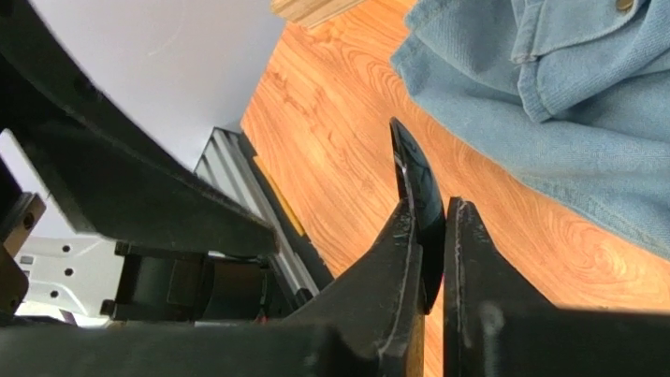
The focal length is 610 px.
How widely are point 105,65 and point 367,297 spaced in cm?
77.4

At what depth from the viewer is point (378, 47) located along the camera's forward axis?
568mm

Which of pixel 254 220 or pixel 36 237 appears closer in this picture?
pixel 254 220

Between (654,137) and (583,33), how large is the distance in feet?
0.236

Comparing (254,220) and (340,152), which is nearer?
(254,220)

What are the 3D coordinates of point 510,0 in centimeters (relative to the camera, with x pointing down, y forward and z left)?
(-13.2, 40.4, -12.3)

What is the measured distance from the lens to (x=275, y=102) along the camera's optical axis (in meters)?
0.732

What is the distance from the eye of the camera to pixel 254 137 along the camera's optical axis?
2.496ft

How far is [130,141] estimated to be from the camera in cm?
20.1

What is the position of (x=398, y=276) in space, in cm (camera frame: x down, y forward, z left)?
(1.4, 9.5, -1.0)

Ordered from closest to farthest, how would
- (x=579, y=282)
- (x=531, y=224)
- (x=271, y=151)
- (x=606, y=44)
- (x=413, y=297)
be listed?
(x=413, y=297) → (x=606, y=44) → (x=579, y=282) → (x=531, y=224) → (x=271, y=151)

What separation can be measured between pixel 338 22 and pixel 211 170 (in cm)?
29.7

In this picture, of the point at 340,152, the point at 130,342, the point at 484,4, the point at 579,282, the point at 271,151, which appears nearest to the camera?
the point at 130,342

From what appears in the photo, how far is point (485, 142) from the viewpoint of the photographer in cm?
38.0

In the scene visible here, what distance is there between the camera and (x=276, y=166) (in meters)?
0.693

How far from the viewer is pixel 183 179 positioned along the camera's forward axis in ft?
0.675

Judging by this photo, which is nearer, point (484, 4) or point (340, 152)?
point (484, 4)

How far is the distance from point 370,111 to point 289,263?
6.80 inches

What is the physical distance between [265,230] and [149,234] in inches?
1.70

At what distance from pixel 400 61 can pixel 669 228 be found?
10.40 inches

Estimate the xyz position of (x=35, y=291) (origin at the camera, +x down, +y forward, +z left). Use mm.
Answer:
(76, 498, 221)

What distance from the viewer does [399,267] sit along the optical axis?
0.099m

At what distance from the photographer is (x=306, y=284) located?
590mm
